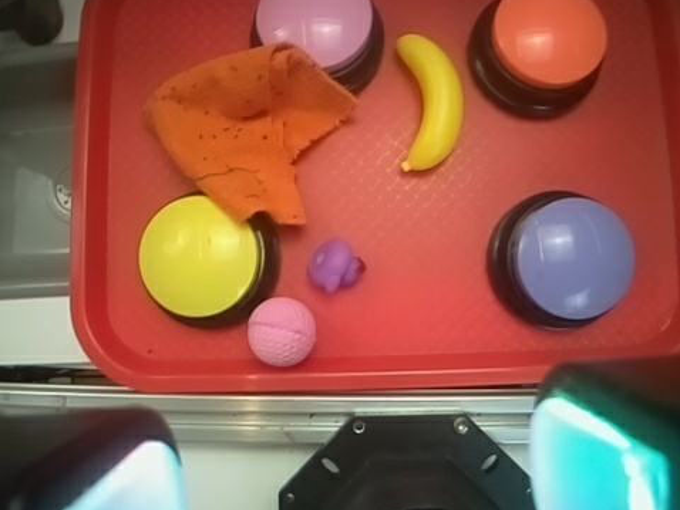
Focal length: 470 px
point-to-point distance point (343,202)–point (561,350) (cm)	16.5
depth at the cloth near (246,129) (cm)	28.9
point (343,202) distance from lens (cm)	29.7
